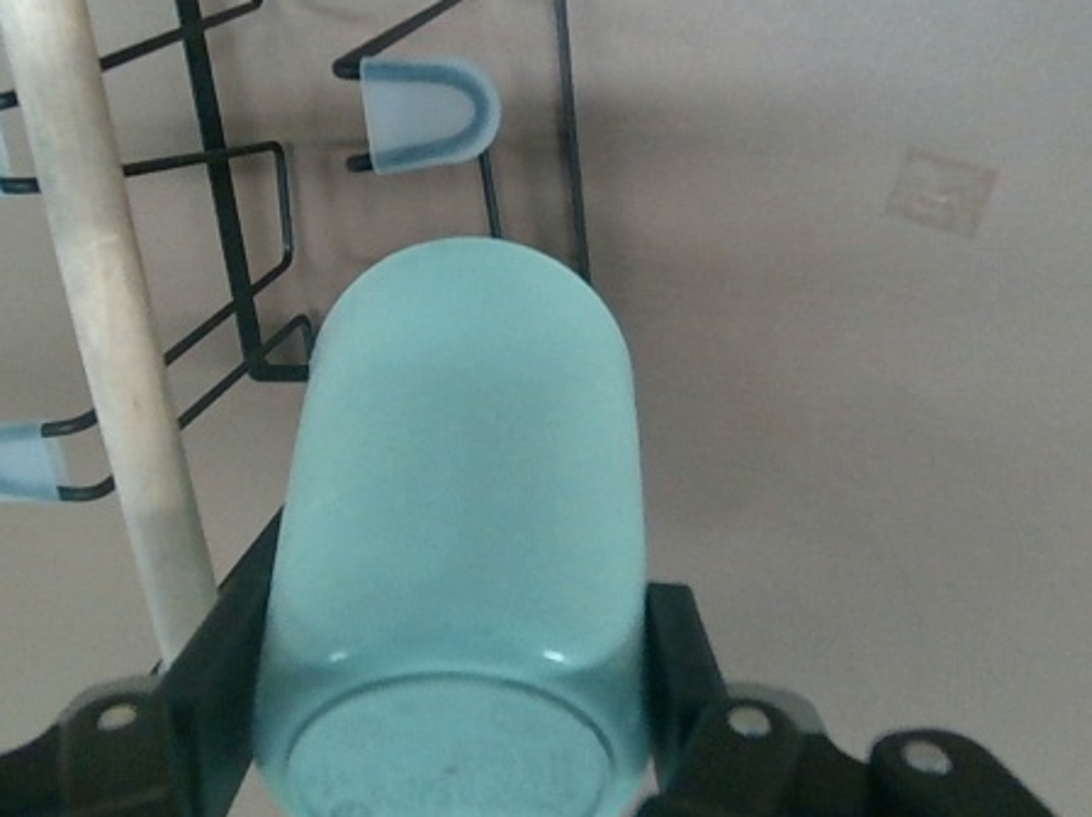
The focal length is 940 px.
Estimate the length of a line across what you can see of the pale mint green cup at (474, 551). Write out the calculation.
True span: about 5.4 cm
Edge pixels: (278, 551), (643, 551)
Span in the image = 643 - 278 = 365 px
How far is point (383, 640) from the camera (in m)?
0.12
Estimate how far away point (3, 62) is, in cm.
34.4
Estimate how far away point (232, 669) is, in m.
0.13
